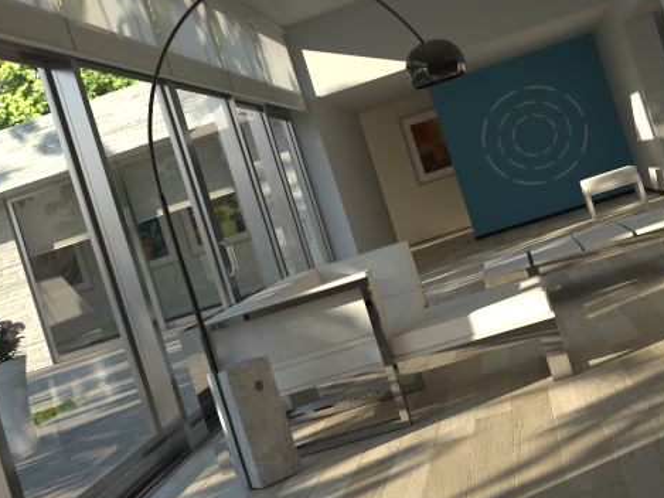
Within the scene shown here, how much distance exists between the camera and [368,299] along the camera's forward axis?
17.0 ft

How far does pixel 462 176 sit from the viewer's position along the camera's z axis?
17.0 metres

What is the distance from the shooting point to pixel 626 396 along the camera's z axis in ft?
14.8

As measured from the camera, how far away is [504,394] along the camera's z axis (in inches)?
208

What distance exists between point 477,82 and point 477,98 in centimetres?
21

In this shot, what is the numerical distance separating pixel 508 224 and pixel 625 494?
13.8 meters

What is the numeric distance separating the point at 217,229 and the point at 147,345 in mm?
2007

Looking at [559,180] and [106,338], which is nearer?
[106,338]

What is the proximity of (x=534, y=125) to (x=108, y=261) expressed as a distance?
11.4m

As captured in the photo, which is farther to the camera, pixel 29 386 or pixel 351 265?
pixel 351 265

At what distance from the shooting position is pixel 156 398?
627 cm

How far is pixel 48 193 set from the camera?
5758 millimetres

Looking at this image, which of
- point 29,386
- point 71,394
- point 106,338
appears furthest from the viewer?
point 106,338

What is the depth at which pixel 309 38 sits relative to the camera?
13.7 meters

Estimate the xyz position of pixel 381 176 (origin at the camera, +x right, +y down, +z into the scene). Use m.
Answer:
(0.83, -1.22, 21.03)

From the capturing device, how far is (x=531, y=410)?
15.6 feet

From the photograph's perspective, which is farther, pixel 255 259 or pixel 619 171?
pixel 619 171

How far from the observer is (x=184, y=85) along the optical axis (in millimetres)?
8647

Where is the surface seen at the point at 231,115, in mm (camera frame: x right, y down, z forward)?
(-799, -1063, 9919)

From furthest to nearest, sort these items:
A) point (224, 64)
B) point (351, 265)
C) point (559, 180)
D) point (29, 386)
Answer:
1. point (559, 180)
2. point (224, 64)
3. point (351, 265)
4. point (29, 386)

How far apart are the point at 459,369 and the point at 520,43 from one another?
9267 millimetres

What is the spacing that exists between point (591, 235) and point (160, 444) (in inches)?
130

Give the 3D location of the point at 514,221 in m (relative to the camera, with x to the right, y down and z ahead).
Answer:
(2.46, -0.38, 16.98)
